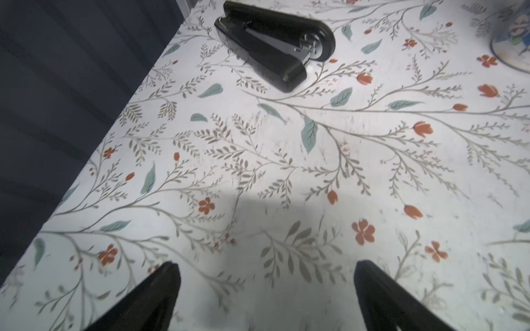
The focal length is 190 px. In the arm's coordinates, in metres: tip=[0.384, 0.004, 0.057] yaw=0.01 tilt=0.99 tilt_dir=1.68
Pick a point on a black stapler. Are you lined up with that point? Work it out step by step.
Black stapler: at (275, 40)
Where the gripper would land if it went straight down: (274, 272)
Gap right in the picture ≈ 0.010 m
Gap up in the picture ≈ 0.223 m
Picture right, in the arm's axes = (cos(yaw), sin(yaw)) = (cos(0.01), sin(0.01)) = (1.000, 0.010)
Picture up, in the arm's axes = (-sin(yaw), cos(yaw)) = (-0.010, 1.000)
Move = gap right · picture right + gap up · picture up = 0.010 · (1.000, 0.010) + 0.223 · (-0.010, 1.000) = (0.008, 0.223) m
Goal = tip + move = (0.384, 0.004) + (0.008, 0.223) = (0.392, 0.227) m
Length of the move = √(0.008² + 0.223²) = 0.223 m
Lined up (within 0.02 m)? 0.223 ≥ 0.02, so no
